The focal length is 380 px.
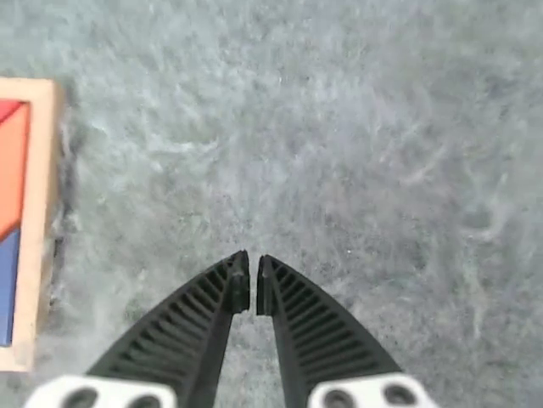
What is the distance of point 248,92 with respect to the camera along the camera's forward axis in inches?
6.73

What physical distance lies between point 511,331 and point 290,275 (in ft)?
0.372

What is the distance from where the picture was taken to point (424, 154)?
0.557 ft

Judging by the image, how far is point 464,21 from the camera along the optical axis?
174mm

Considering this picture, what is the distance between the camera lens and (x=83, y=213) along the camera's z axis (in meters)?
0.166

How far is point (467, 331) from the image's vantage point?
0.166 meters

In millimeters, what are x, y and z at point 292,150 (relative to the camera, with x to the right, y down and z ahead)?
(6, -24, 170)

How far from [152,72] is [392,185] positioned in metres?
0.118

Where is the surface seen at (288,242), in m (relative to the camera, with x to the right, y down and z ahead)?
(0.004, 0.017, 0.168)

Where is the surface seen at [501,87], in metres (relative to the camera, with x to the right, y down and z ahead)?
(0.099, -0.052, 0.172)

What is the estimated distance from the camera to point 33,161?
161 mm

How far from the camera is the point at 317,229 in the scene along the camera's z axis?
0.553 ft

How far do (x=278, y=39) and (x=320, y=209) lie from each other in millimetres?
79

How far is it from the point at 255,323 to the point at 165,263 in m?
0.047

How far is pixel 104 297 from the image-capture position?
6.49 inches

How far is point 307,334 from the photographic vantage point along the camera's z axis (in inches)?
3.67

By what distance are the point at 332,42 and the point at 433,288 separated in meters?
0.118

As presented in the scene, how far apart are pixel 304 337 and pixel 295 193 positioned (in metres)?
0.085
